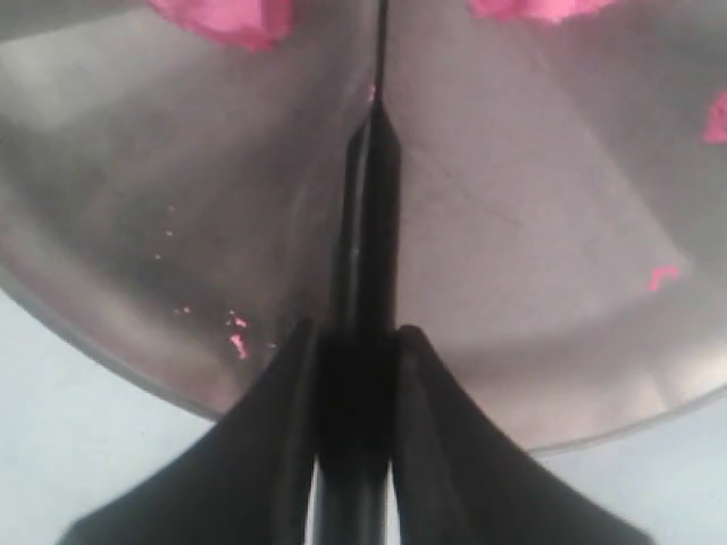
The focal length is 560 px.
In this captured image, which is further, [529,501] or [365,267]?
[365,267]

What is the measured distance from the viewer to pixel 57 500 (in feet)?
0.521

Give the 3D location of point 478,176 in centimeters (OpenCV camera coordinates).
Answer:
(2.7, -1.6, 13.1)

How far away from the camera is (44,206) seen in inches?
4.94

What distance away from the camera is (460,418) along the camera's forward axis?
0.081 m

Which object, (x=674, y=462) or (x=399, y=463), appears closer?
(x=399, y=463)

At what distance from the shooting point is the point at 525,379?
14.4cm

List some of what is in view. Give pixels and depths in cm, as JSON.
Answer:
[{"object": "black knife", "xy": [366, 217], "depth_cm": 12.0}]

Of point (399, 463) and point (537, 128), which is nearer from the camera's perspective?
point (399, 463)

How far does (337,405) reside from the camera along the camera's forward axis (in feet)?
0.284

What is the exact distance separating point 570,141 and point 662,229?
0.032m

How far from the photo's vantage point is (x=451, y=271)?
0.137 m

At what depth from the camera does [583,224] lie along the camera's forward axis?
0.135 meters

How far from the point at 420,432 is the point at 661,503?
4.95 inches

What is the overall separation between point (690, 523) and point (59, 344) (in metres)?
0.187

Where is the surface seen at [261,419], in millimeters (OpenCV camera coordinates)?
(-15, 25, 82)

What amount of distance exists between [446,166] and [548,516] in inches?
3.27

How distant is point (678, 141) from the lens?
0.130 meters
